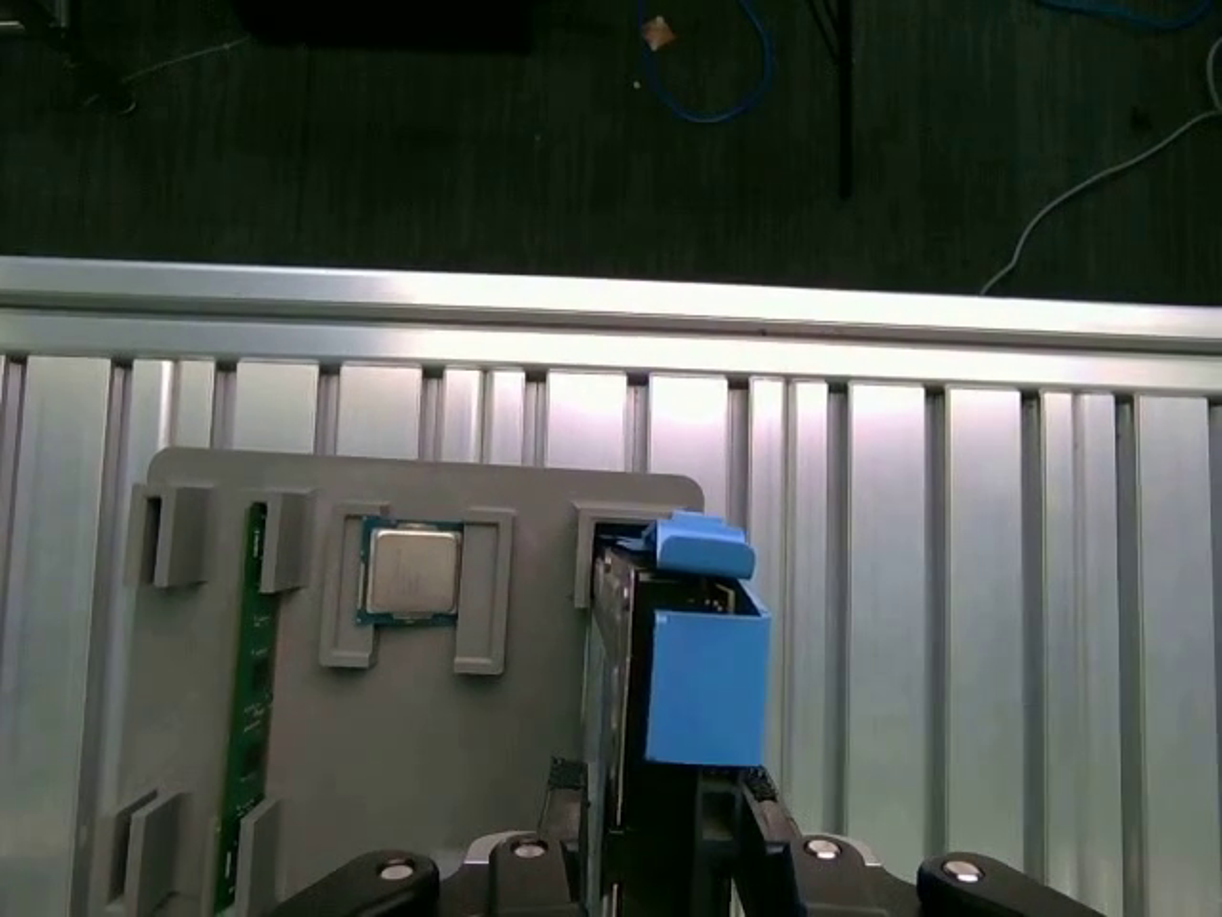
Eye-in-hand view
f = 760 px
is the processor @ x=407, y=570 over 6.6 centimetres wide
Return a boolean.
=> false
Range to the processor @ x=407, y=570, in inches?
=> ~10.4 inches
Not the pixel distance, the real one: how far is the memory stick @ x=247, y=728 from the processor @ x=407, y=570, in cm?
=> ~7.4 centimetres
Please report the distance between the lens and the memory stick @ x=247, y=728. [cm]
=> ~25.2 centimetres
